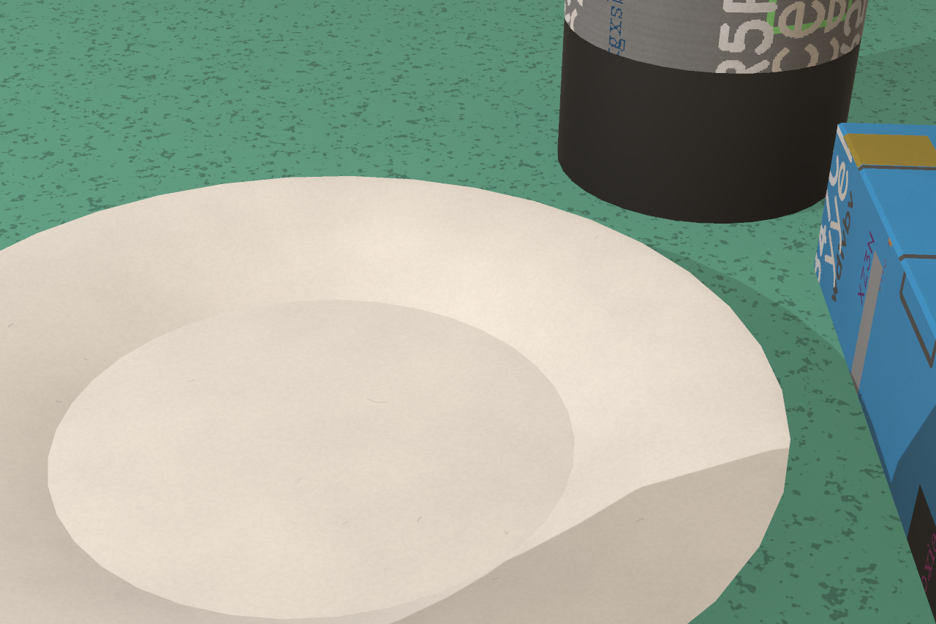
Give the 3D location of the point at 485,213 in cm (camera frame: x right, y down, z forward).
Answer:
(0.4, -2.3, 31.6)

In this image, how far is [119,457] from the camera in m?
0.254

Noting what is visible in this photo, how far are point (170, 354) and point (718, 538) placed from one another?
0.122m

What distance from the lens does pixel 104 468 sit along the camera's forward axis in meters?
0.251

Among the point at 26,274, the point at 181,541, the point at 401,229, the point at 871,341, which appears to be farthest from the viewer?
the point at 401,229

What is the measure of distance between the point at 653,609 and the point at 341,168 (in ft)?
0.631

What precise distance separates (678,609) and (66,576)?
3.85 inches

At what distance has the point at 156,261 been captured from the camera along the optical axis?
30.2cm

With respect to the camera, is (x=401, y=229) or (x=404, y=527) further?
(x=401, y=229)

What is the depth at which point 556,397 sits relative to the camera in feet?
0.891

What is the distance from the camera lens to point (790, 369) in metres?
0.288

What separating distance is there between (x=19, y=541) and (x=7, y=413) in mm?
38

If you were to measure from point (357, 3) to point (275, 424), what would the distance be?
0.834 feet

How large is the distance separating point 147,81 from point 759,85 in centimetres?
19.2

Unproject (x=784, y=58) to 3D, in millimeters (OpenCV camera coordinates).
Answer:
(75, -60, 322)

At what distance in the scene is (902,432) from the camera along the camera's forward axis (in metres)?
0.246

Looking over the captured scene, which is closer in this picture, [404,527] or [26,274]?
[404,527]

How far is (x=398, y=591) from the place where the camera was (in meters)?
0.224

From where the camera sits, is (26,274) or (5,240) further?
(5,240)

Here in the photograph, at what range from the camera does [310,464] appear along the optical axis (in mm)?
252

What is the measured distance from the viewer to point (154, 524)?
9.36 inches

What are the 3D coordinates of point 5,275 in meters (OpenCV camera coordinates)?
(-0.097, -0.008, 0.289)

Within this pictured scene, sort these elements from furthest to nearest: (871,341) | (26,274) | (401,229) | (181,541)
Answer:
(401,229), (26,274), (871,341), (181,541)
